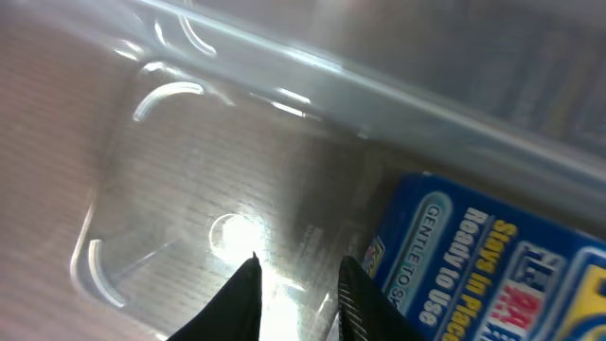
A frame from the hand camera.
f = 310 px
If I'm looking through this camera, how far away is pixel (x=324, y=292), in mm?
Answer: 125 millimeters
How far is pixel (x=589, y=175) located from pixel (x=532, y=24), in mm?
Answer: 60 millimeters
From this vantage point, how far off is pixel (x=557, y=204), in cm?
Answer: 11.5 centimeters
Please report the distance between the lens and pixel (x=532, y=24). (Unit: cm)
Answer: 11.3 centimeters
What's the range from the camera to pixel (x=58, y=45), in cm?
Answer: 13.1 centimeters
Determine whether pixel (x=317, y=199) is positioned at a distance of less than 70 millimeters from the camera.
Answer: no
